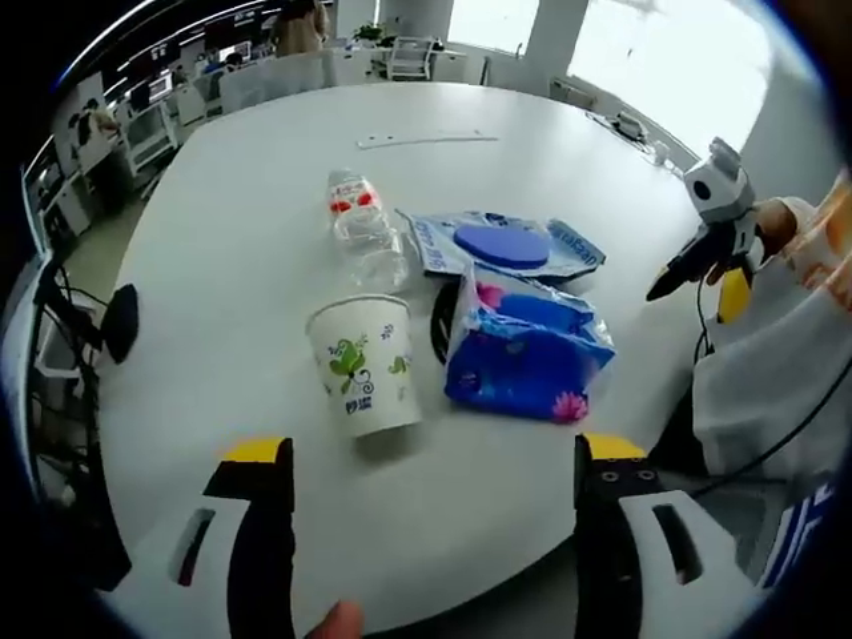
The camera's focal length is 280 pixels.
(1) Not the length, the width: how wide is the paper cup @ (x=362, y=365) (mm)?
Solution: approx. 58 mm
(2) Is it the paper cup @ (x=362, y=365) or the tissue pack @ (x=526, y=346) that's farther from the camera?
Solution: the tissue pack
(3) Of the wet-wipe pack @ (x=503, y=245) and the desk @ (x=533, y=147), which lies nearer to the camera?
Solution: the wet-wipe pack
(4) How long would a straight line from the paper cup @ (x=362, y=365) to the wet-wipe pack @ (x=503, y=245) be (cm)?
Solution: approx. 18.7 cm
